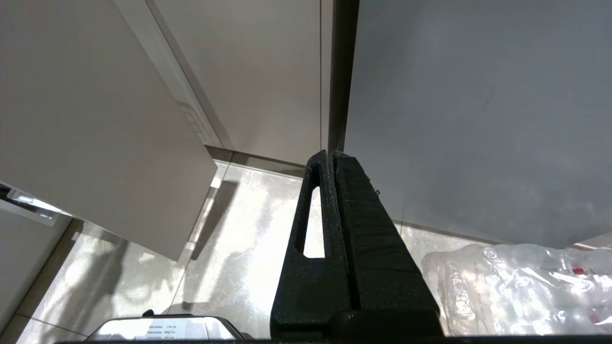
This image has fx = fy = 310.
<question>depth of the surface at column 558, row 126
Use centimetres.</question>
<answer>46.1 centimetres</answer>
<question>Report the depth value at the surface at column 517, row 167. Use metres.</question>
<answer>0.576 metres</answer>
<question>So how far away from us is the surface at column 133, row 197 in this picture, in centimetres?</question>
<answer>62.1 centimetres</answer>
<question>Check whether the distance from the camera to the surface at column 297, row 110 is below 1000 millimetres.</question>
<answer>yes</answer>
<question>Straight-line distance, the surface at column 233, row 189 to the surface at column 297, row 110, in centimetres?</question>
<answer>40.9 centimetres</answer>
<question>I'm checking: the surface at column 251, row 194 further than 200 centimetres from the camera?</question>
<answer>no</answer>
